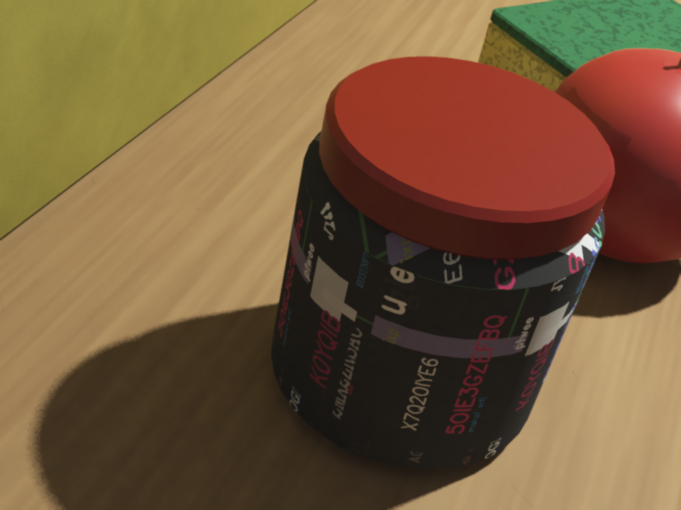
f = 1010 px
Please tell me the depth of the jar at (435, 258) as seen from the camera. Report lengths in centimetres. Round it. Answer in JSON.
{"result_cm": 25}
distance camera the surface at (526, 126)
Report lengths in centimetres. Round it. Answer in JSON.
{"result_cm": 27}
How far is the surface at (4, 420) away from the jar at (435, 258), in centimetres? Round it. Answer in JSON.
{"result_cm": 13}
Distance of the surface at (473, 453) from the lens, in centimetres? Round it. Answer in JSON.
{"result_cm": 29}
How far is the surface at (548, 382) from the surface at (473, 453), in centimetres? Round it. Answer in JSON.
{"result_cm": 6}
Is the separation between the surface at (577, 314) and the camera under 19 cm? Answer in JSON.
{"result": false}
